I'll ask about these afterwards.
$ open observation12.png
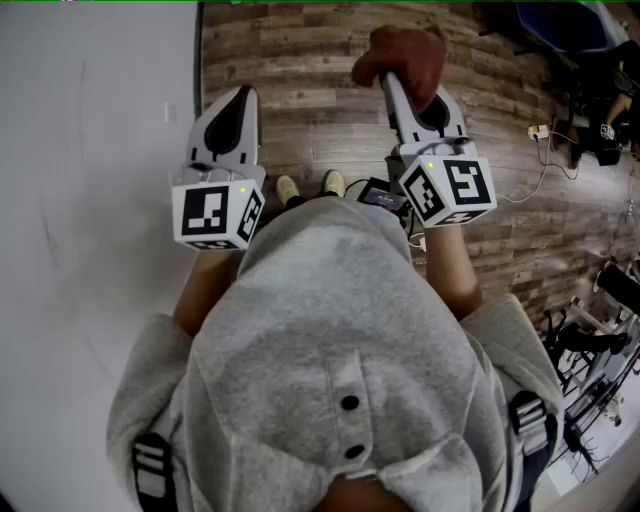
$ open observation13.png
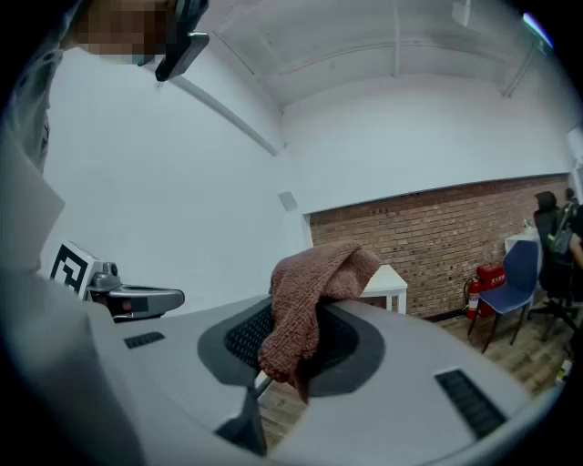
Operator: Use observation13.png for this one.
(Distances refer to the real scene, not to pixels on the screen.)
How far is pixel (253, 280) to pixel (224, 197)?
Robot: 61.8 cm
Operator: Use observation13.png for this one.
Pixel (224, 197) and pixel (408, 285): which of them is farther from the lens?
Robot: pixel (408, 285)
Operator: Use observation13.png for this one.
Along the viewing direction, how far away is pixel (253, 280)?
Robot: 95.2 cm
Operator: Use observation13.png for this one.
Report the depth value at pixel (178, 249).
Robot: 54.6 cm
